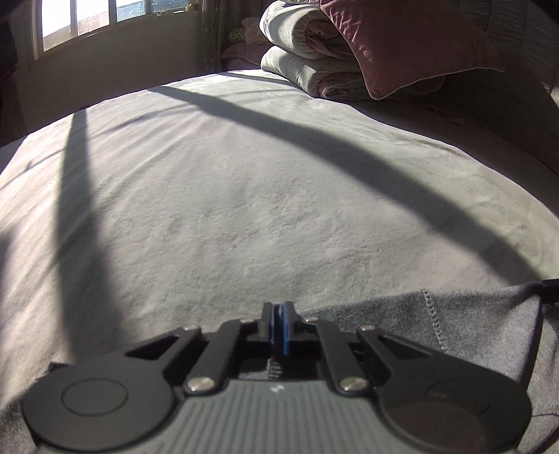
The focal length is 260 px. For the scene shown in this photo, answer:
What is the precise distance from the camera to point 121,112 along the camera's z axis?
569mm

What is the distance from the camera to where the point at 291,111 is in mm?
477

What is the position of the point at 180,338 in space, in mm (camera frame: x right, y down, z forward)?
(-33, 32, 81)

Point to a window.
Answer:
(87, 17)

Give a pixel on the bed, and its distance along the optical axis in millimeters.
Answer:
(244, 192), 264 millimeters

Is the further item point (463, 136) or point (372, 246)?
point (463, 136)

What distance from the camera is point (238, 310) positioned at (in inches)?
6.55

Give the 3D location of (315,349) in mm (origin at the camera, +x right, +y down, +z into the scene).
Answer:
(14, 39, 93)

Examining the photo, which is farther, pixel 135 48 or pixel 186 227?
pixel 135 48

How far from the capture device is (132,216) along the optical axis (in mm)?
237

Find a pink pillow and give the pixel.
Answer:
[408, 42]

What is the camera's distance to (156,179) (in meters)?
0.287

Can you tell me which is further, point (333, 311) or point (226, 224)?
point (226, 224)

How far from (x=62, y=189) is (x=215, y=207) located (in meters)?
0.273

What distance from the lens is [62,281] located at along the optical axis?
0.173 metres

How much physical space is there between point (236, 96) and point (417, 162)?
0.476 metres

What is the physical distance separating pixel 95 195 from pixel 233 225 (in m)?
0.201

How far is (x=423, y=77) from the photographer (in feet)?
1.385

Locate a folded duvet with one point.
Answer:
(306,63)

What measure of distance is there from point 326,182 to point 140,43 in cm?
213.3

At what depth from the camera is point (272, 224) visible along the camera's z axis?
9.03 inches
